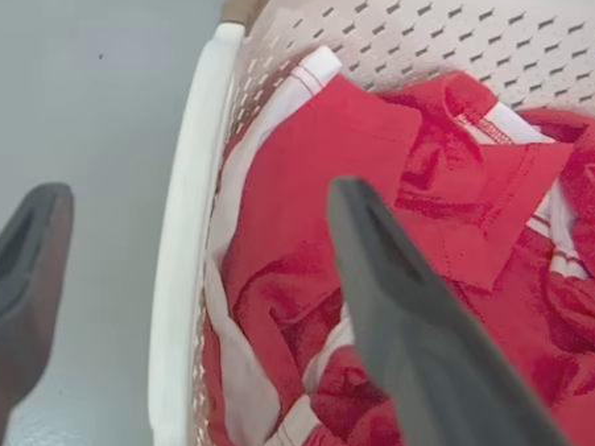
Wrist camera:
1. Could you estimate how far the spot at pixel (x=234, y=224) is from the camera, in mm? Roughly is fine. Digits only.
233
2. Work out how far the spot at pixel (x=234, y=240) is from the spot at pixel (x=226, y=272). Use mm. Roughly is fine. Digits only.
13
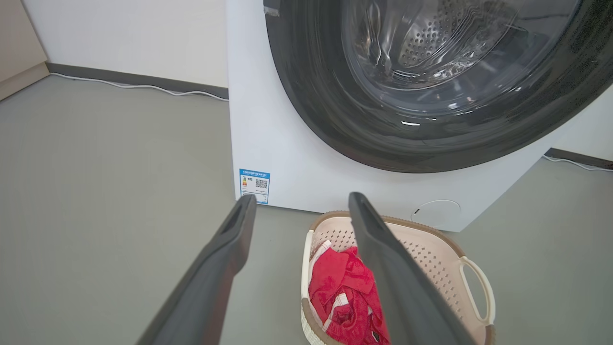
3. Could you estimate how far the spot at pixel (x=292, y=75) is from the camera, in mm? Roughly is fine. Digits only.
243
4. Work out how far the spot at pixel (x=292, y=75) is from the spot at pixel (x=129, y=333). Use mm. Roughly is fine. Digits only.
405
